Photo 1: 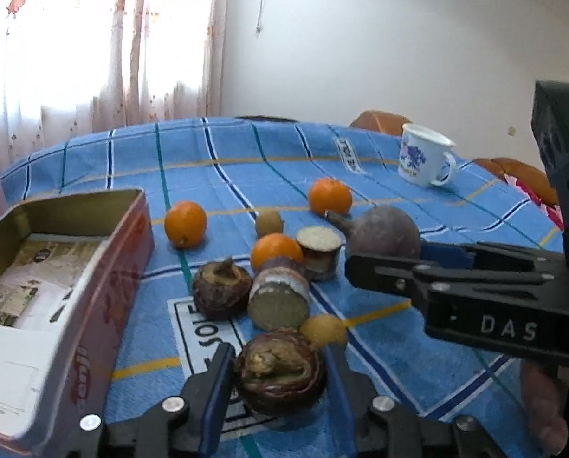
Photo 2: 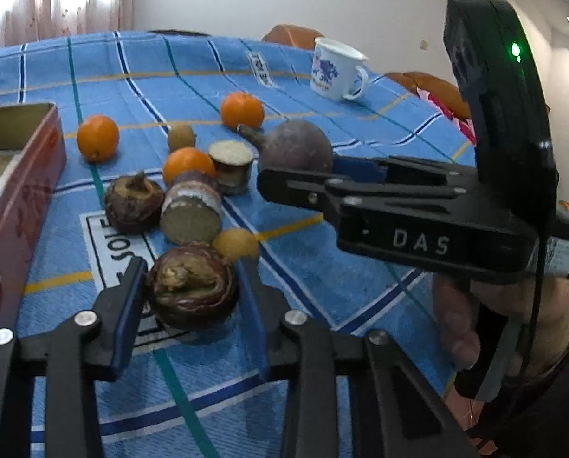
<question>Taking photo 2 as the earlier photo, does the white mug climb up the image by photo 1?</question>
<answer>no</answer>
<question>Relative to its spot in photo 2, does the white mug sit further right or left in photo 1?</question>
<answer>right</answer>
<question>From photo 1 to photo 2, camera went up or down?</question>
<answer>down</answer>
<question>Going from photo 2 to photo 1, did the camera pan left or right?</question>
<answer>left</answer>
